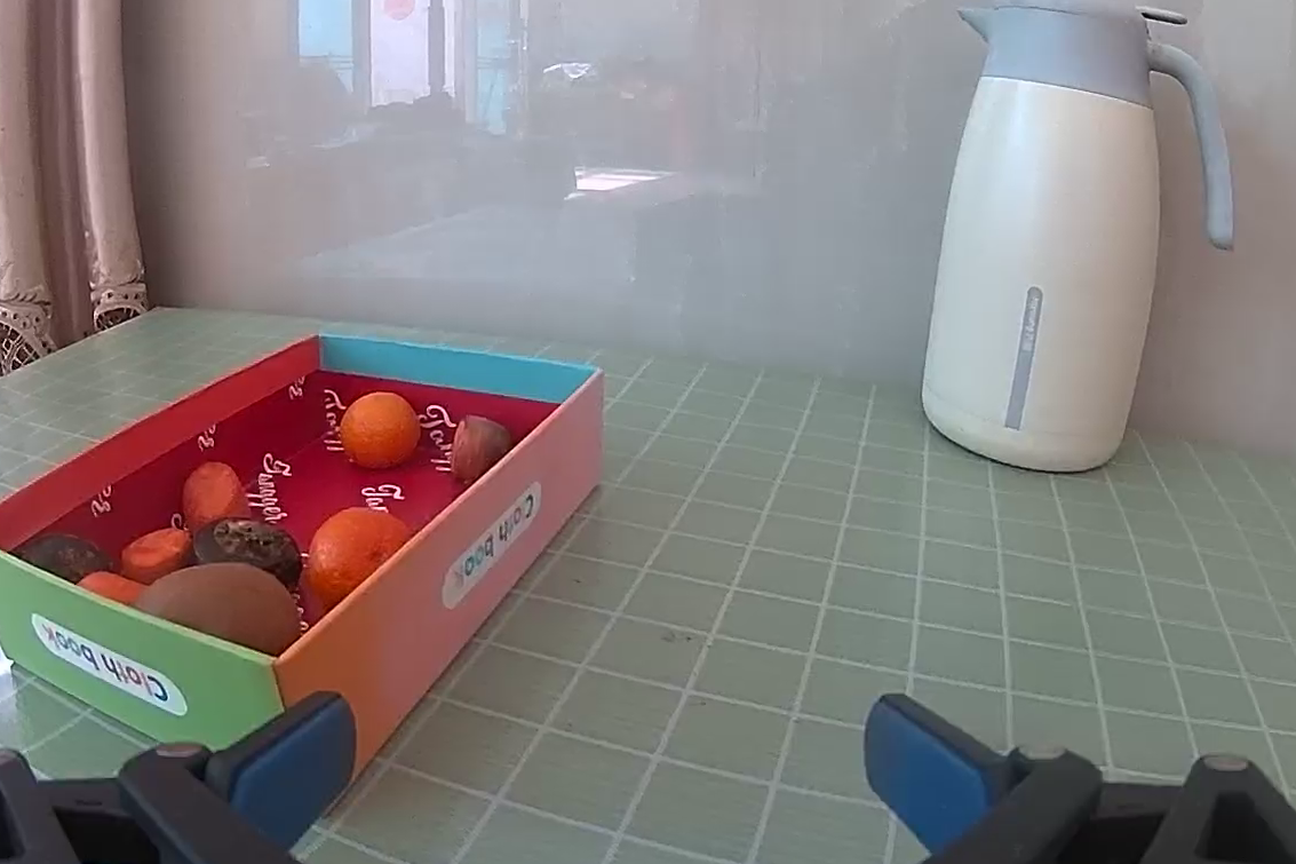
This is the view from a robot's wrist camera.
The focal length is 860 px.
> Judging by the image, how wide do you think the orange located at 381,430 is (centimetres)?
3.9 cm
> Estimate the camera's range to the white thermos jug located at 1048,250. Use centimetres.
38.4 cm
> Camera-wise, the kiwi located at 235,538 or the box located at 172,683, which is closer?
the box
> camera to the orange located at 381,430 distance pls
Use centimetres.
40.5 cm
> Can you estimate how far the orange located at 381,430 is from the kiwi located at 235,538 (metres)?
0.120 m
